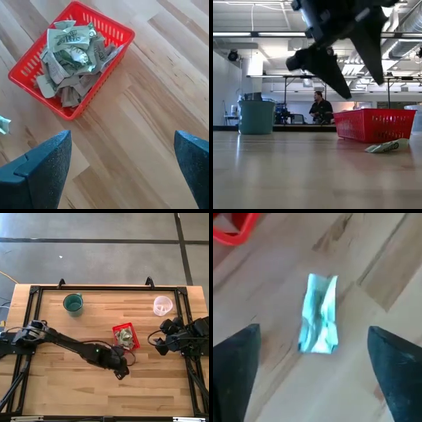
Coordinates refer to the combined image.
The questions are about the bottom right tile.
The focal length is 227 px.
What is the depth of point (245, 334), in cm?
9.2
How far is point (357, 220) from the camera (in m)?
0.205
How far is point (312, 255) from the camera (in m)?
0.192
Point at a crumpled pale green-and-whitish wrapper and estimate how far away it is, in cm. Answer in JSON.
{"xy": [319, 316], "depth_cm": 18.5}
